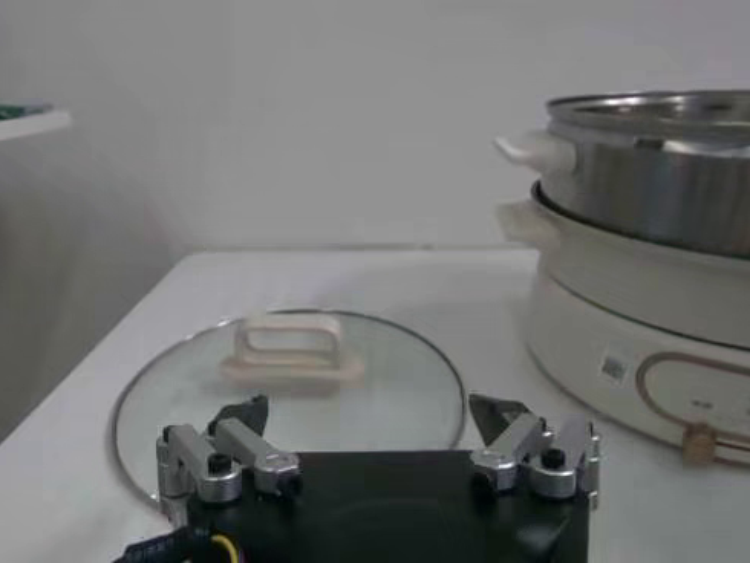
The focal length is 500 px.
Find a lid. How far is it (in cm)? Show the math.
Position in the image: (368, 400)
Edges: (114, 421), (452, 365)
Size in the image = √((452 - 114)² + (421 - 365)²) = 343 px
True size ≈ 28.5 cm
Distance from the camera = focal length · true size / size in the image = 500 · 28.5 / 343 = 41.5 cm
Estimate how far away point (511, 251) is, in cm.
70.9
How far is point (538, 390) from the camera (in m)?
0.42
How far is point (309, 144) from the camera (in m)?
0.69
